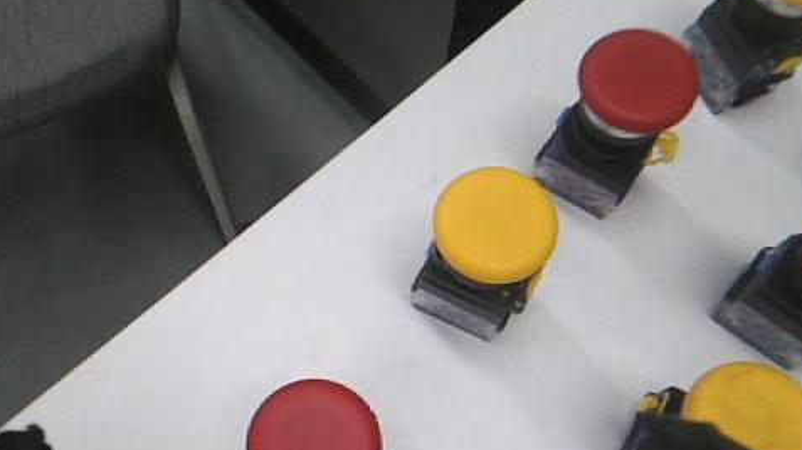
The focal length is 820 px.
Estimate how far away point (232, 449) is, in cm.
30.3
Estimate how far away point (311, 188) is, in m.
0.34
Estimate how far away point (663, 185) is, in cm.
33.4
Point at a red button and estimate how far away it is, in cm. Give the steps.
Location: (315, 432)
Edges: (247, 448), (380, 448)
Span in the image = 380 - 247 = 133 px
True span ≈ 3.7 cm
Depth = focal length · true span / span in the image = 820 · 3.7 / 133 = 22.8 cm
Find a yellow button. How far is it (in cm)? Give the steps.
Location: (495, 217)
Edges: (434, 225), (557, 225)
Span in the image = 557 - 434 = 123 px
True span ≈ 3.7 cm
Depth = focal length · true span / span in the image = 820 · 3.7 / 123 = 24.7 cm
